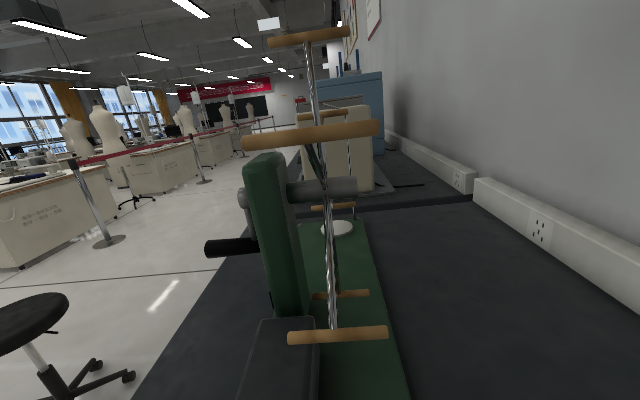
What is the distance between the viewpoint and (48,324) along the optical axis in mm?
982

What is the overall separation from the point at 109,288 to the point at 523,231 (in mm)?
2734

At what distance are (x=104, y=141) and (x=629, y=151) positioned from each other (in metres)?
5.085

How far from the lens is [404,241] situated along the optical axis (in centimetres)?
59.3

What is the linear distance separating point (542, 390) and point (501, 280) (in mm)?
188

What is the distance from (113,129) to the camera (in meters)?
3.780

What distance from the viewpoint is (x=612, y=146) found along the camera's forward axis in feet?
1.288

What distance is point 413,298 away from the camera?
42.6 cm

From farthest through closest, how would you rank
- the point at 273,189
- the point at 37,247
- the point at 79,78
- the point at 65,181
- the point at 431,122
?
the point at 79,78, the point at 65,181, the point at 37,247, the point at 431,122, the point at 273,189

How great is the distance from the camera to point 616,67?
37.6 centimetres

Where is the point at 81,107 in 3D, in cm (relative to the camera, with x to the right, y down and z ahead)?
(-1117.6, -433.4, 1197.9)

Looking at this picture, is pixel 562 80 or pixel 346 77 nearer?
pixel 562 80

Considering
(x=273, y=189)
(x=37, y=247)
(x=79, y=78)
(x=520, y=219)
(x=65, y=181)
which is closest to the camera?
(x=273, y=189)

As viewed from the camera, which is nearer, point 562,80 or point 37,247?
point 562,80

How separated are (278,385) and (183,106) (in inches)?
264.62

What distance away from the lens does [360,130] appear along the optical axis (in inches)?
5.99

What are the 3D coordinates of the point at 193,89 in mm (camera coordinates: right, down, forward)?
(-8919, -7791, 18024)

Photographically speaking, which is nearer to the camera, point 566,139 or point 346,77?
point 566,139

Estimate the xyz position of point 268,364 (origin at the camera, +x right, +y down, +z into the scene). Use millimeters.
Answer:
(-53, 168, 261)

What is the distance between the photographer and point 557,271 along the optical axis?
44.2 cm

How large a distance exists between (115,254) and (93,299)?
80.2 cm

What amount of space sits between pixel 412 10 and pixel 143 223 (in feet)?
12.362

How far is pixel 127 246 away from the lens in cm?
280.5
